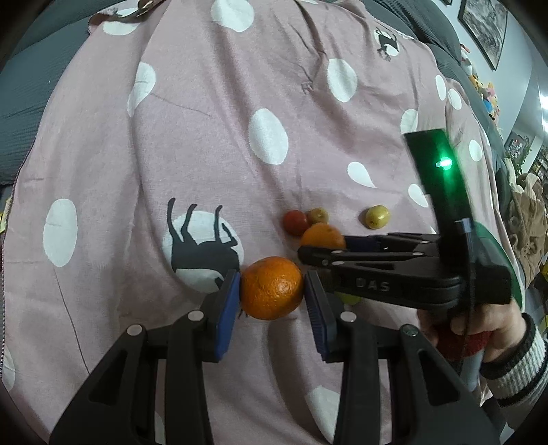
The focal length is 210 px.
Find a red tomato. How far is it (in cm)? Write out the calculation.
Position in the image: (295, 223)
Edges: (287, 231), (303, 213)
Apparent size = √((303 − 287)² + (231 − 213)²) = 24 px
Real size ≈ 3.0 cm
Distance from the camera = focal length × real size / apparent size = 210 × 3.0 / 24 = 26.2 cm
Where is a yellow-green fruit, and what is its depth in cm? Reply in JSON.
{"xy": [377, 217], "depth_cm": 27.7}
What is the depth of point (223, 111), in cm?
20.7
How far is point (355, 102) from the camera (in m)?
0.281
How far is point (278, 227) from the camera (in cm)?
24.4
